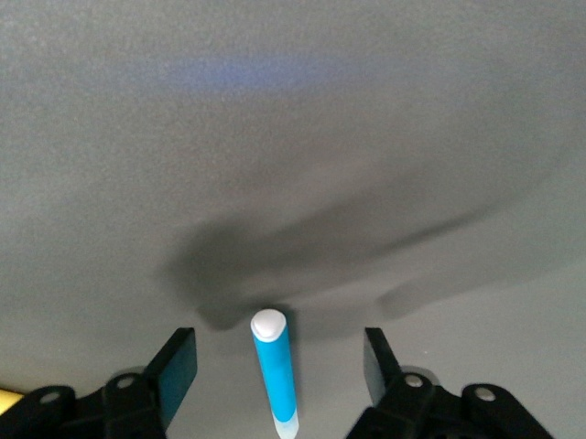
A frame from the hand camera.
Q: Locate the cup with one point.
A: No cup in view, so I can't say.
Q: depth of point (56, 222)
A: Approximately 0.114 meters.
